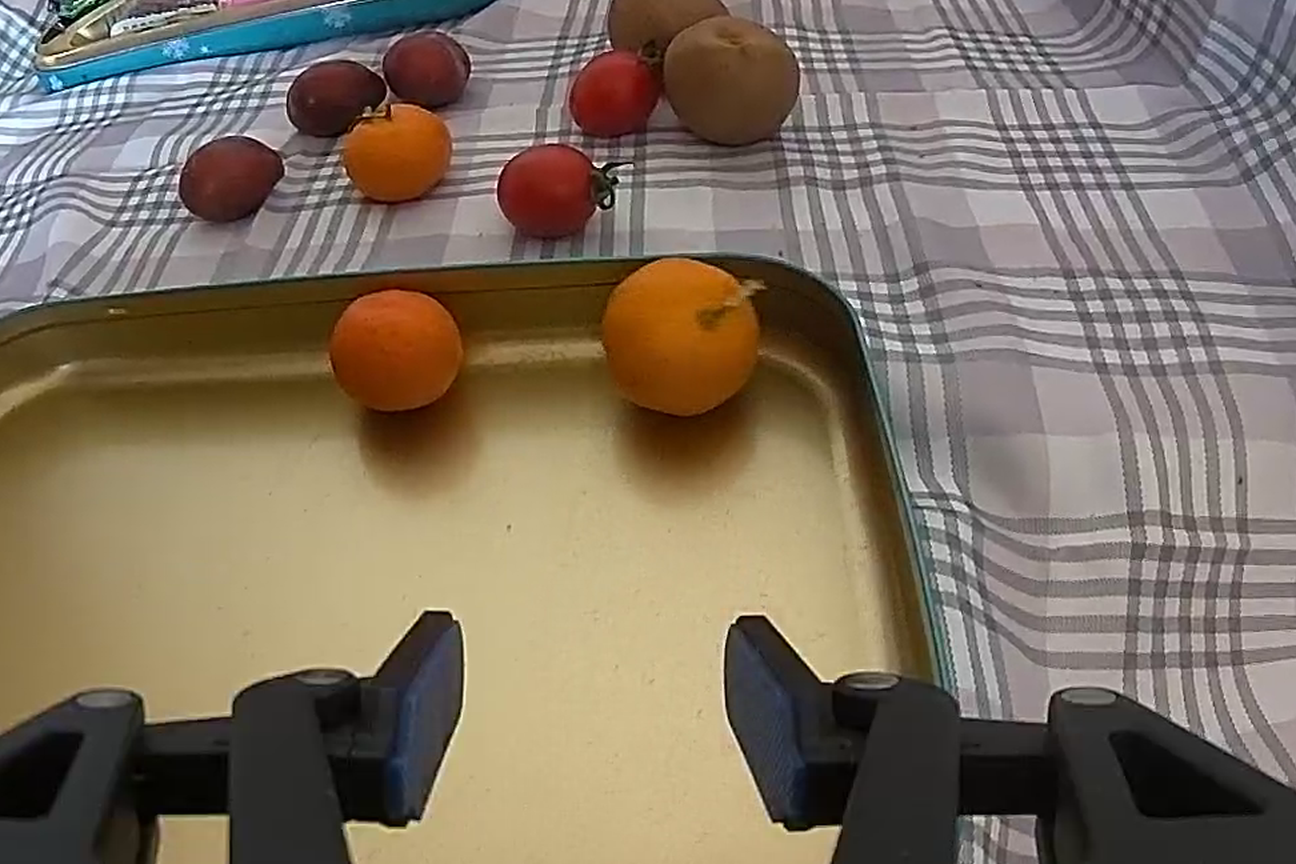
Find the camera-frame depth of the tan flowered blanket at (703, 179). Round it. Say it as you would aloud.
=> Not in view
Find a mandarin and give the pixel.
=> (395, 152)
